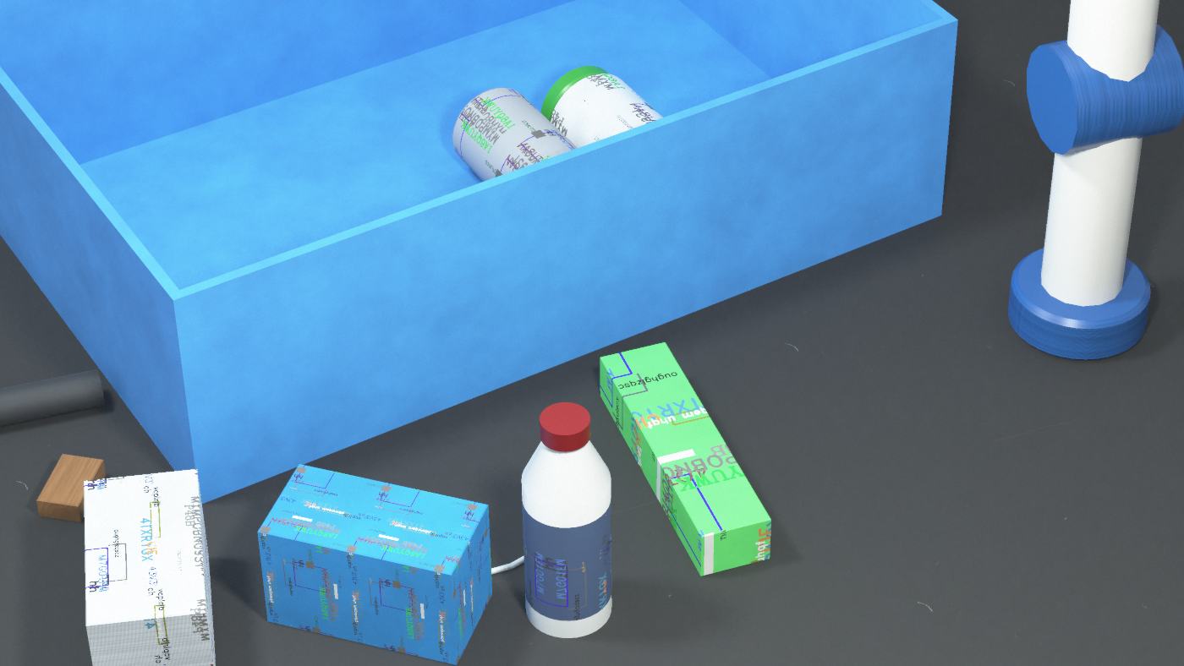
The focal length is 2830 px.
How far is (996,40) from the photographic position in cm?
226.4

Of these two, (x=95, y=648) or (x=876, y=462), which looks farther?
(x=876, y=462)

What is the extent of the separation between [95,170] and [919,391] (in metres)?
0.65

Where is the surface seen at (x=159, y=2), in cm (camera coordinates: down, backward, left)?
(-24.5, -209.5, 32.1)

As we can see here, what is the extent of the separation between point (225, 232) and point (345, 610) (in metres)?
0.43

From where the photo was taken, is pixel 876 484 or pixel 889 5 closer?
pixel 876 484

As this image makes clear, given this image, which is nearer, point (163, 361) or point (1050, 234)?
point (163, 361)

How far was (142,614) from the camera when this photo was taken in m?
1.66

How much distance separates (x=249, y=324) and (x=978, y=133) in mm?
655

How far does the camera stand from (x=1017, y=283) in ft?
6.44

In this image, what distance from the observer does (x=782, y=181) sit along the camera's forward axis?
6.465ft

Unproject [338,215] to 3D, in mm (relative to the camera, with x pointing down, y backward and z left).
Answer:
(-87, -2085, 187)

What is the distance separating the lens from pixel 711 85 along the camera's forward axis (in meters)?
2.21

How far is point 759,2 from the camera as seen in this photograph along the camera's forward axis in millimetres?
2196

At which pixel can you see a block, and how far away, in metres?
(68, 487), 1.836 metres

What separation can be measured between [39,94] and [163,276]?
38.4cm

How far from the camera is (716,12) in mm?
2261

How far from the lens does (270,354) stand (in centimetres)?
180.4
